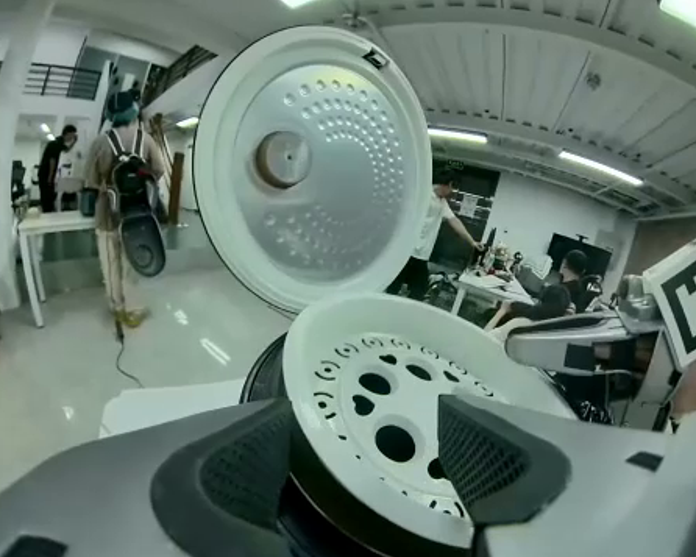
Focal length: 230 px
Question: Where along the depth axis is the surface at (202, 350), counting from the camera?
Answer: 1.49 meters

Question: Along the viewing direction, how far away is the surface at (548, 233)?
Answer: 3.50 meters

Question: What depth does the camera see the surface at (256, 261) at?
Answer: 0.17 meters

